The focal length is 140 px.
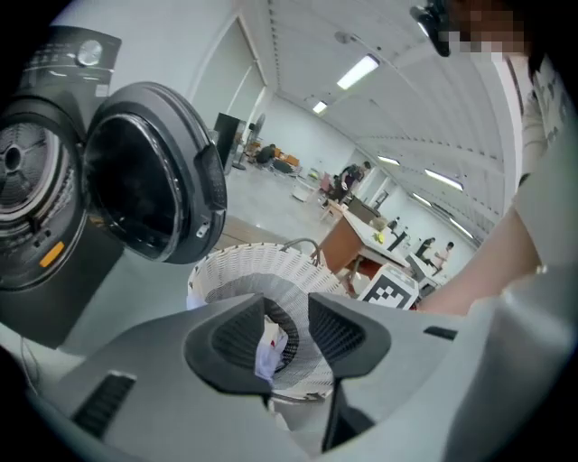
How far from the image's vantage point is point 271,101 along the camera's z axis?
414.1cm

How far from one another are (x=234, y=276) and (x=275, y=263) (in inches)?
5.53

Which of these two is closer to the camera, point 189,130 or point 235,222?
point 189,130

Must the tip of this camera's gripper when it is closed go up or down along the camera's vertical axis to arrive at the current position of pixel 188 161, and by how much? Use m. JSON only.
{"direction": "up", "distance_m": 0.162}

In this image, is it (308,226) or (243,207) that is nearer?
(243,207)

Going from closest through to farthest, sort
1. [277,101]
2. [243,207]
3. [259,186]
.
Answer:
[243,207] → [259,186] → [277,101]

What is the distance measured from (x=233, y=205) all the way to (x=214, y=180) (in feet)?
5.600

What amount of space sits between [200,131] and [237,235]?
3.580ft

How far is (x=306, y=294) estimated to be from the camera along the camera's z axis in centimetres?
48.6

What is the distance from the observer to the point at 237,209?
1.780 m

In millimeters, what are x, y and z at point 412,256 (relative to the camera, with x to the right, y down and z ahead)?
(1699, 395, 1465)

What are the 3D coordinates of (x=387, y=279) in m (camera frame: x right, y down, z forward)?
(0.139, 0.072, 0.159)

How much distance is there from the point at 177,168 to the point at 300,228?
206.0cm

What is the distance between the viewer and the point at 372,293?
0.164m

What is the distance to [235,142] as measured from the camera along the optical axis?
210.5cm

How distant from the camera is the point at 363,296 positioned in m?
0.169

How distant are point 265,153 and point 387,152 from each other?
4.629 meters

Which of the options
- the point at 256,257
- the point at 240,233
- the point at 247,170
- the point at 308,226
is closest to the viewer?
the point at 256,257

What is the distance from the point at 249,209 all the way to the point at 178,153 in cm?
180.0

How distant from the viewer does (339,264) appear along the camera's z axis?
94.2cm

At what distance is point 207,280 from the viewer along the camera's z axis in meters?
0.307

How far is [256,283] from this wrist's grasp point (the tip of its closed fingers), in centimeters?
42.8

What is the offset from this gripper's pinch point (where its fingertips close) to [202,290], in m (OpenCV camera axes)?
(-0.219, 0.102, 0.182)

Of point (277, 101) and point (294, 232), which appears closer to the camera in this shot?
point (294, 232)

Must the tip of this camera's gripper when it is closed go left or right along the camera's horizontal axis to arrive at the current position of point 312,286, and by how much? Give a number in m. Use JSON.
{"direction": "right", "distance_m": 0.083}

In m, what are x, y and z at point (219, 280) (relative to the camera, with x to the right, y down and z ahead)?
(-0.196, 0.150, 0.352)

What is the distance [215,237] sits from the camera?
300mm
